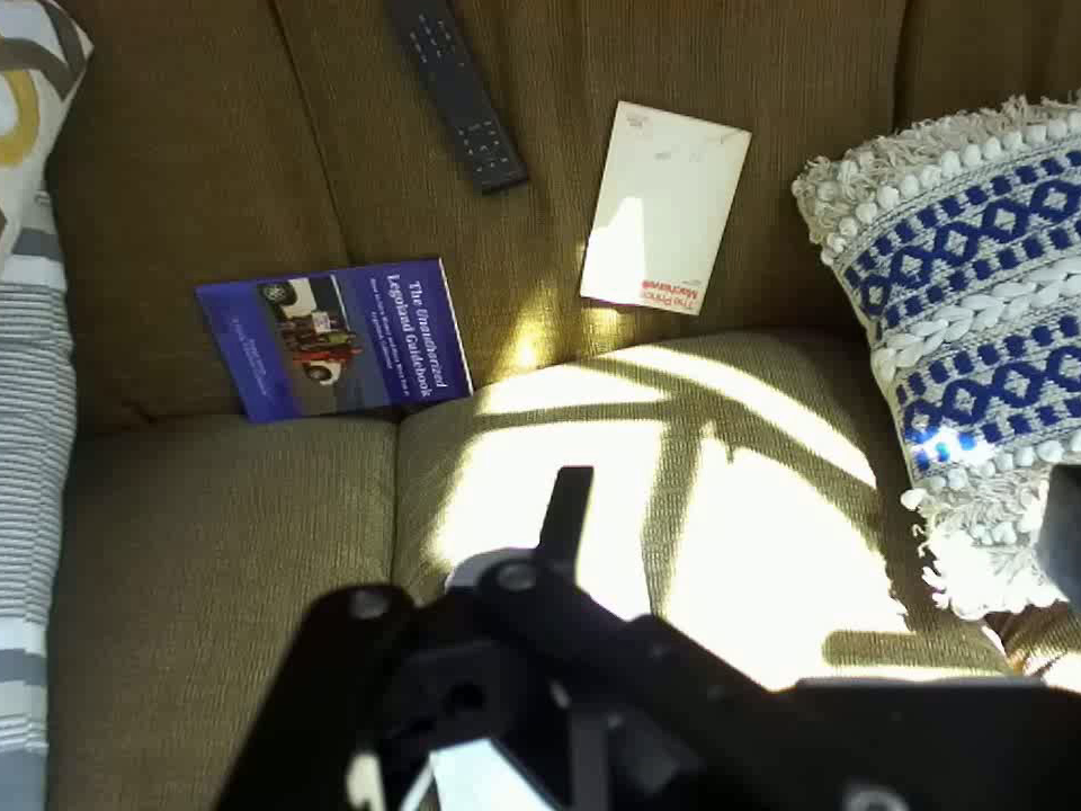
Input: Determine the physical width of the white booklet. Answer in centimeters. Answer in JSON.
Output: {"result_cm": 12.3}
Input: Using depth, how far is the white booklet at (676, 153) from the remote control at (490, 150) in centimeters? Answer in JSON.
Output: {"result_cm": 16.7}
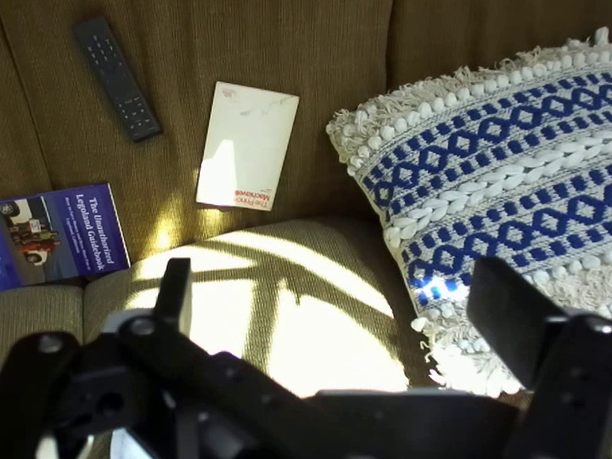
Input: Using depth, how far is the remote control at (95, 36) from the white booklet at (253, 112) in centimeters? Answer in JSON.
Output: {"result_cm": 24.3}
